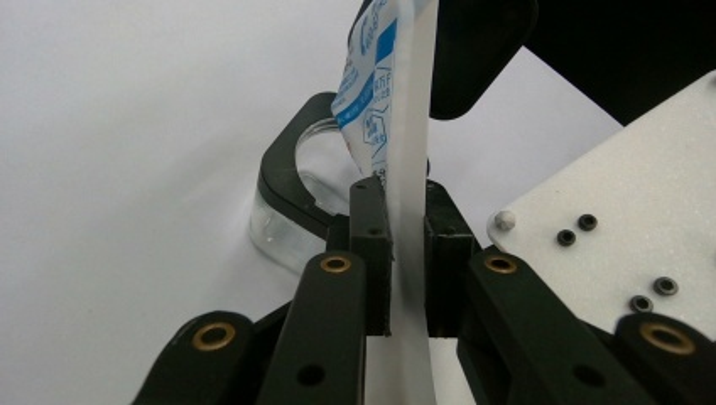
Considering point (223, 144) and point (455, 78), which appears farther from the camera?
point (223, 144)

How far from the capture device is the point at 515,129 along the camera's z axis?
368 millimetres

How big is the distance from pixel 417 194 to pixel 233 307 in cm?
15.7

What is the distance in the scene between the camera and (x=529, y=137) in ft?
1.212

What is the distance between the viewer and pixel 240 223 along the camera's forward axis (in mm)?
231

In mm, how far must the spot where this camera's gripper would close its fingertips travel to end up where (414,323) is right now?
37

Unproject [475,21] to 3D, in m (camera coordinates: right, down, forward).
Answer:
(0.052, -0.081, 0.163)

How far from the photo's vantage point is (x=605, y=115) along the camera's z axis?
17.30 inches

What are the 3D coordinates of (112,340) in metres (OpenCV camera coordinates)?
(-0.123, 0.069, 0.182)

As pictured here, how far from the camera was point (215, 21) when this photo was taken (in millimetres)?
301

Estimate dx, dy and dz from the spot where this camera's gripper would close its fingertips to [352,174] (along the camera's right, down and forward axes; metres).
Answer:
(-0.014, -0.023, 0.165)

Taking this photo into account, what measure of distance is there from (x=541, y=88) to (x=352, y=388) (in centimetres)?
45.4

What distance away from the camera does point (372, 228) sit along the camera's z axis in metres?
0.083

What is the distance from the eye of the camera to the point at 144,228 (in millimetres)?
211

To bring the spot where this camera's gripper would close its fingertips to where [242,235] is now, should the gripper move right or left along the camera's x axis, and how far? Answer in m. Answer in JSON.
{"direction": "left", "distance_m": 0.082}

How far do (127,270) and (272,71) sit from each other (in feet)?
0.599

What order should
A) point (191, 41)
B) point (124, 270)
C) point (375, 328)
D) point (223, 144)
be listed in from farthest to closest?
point (191, 41), point (223, 144), point (124, 270), point (375, 328)

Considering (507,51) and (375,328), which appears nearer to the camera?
(375,328)

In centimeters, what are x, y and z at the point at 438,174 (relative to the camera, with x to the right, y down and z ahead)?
(6.6, -2.3, 30.5)

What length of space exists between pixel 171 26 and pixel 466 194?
0.271 metres

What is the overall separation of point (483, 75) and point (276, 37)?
0.677 feet

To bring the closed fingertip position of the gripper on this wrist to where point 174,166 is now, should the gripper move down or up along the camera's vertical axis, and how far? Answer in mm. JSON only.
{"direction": "up", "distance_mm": 25}

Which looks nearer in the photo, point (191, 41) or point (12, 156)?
point (12, 156)

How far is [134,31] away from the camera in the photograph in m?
0.270

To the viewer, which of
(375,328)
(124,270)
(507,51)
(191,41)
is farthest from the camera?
(191,41)

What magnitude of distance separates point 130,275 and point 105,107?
116mm

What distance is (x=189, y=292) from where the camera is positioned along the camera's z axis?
0.668 ft
